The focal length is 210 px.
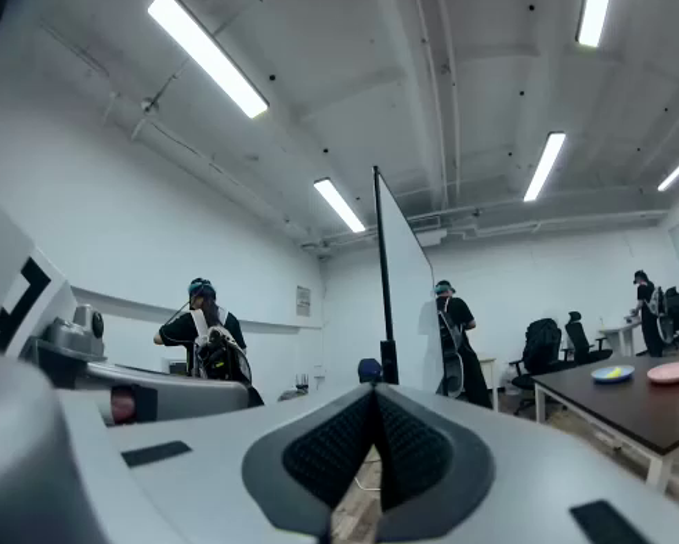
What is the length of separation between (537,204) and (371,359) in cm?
418.7

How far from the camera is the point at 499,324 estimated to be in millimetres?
2708

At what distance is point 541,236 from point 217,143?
16.906 ft

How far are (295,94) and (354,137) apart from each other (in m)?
0.840

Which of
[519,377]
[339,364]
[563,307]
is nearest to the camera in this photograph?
[519,377]

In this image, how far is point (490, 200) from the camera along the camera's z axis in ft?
10.281

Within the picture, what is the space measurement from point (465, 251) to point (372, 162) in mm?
2261

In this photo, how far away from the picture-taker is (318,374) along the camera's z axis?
13.150 feet

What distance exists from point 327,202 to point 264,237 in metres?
1.165

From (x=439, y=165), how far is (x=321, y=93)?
1.708 metres

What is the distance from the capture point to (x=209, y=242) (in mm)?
2558

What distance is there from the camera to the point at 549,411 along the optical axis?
52.14 inches

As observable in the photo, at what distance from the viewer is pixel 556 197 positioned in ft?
8.076

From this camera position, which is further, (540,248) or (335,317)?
(335,317)

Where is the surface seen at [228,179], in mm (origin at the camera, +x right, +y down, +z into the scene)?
(-1462, -1191, 2524)

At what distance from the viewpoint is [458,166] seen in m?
2.353

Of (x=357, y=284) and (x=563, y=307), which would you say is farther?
(x=357, y=284)

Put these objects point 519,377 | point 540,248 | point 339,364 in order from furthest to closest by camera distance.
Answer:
point 339,364 > point 540,248 > point 519,377

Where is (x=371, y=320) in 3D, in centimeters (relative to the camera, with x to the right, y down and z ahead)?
(59.8, 93.6, 390.7)

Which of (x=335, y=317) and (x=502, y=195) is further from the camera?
(x=335, y=317)

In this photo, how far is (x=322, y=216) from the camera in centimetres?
371.6

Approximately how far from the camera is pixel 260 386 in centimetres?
287.6

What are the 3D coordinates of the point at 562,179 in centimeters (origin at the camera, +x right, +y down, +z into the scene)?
(371.5, -169.2, 218.3)
